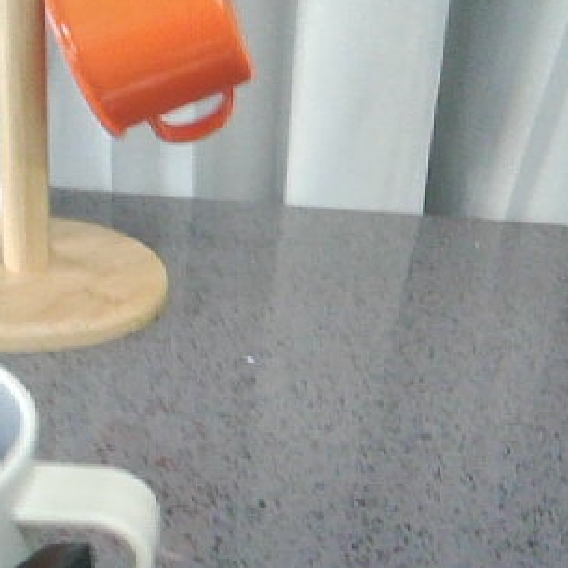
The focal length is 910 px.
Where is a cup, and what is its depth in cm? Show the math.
Pixel: (149, 34)
Edge pixels: (64, 53), (246, 53)
Apparent size = 246 - 64 = 182 px
Actual size ≈ 7.3 cm
Distance = focal length × actual size / apparent size = 910 × 7.3 / 182 = 36.5 cm
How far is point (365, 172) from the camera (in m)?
0.589
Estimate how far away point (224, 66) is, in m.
0.385
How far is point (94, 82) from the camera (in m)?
0.367
